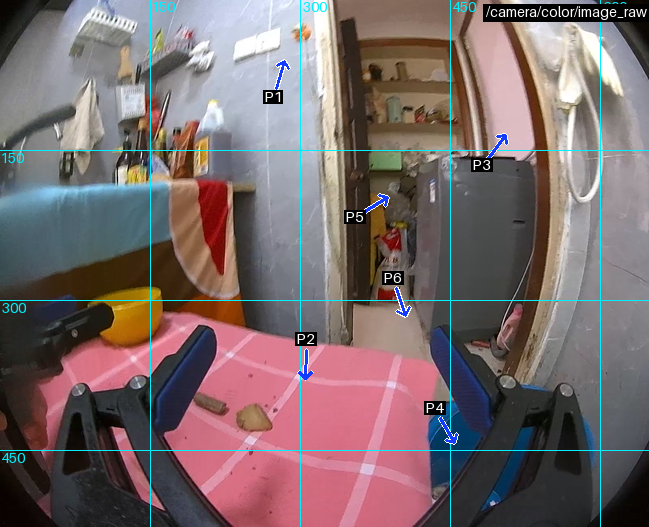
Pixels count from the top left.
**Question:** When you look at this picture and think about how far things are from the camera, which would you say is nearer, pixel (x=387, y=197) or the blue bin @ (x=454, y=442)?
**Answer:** The blue bin @ (x=454, y=442) is nearer.

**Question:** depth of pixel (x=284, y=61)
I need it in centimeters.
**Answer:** It's roughly 58.1 centimetres from the lens.

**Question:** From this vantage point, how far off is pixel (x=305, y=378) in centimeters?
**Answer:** Depth: 26.2 centimetres.

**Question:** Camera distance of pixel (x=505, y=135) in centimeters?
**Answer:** I'd estimate 101.2 centimetres.

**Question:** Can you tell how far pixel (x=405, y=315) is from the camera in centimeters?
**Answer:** The depth is 139.5 centimetres.

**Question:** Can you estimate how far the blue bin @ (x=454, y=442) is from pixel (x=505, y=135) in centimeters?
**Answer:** About 150.9 centimetres apart.

